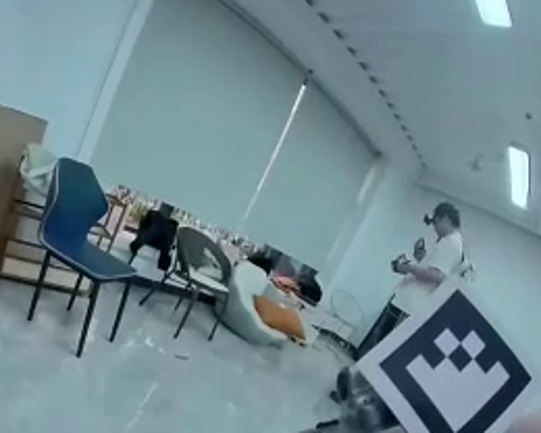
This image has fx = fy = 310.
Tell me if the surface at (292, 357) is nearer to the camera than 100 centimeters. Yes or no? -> No
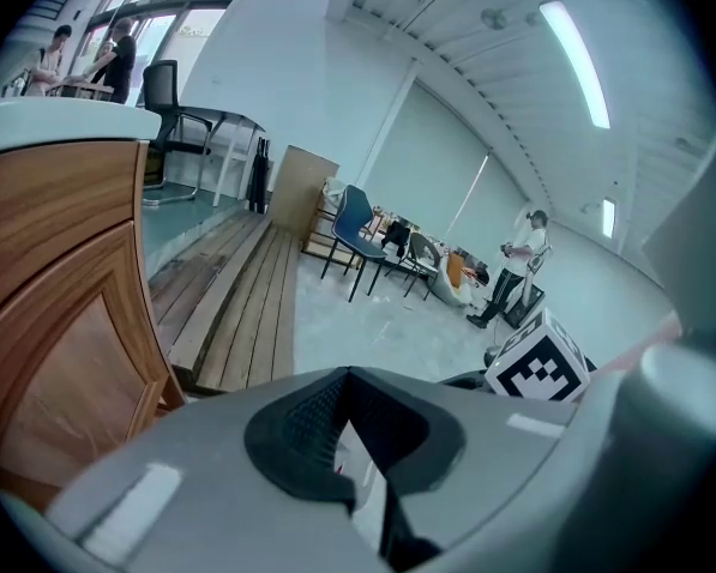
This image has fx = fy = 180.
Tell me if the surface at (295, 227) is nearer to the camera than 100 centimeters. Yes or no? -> No
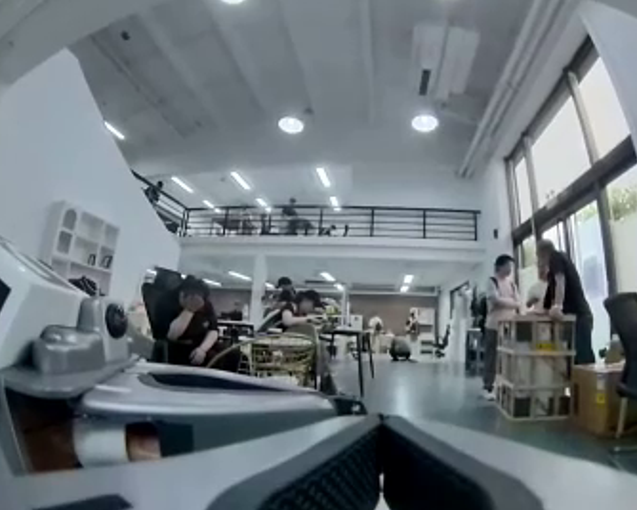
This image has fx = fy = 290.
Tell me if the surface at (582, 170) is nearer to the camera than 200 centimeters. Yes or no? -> No
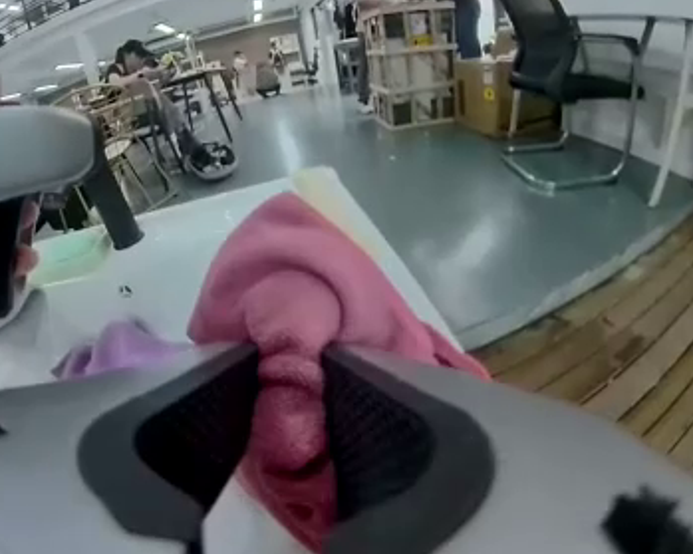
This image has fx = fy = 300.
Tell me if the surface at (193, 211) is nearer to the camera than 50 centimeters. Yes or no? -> Yes
